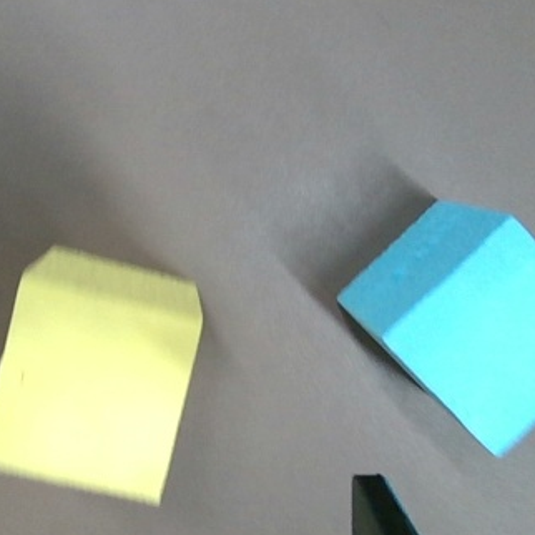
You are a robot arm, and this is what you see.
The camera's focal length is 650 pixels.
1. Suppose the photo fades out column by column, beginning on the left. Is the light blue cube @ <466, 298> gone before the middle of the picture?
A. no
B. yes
A
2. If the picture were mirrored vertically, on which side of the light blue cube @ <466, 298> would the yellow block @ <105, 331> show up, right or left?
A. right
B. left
B
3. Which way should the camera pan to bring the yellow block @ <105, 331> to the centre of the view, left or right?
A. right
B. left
B
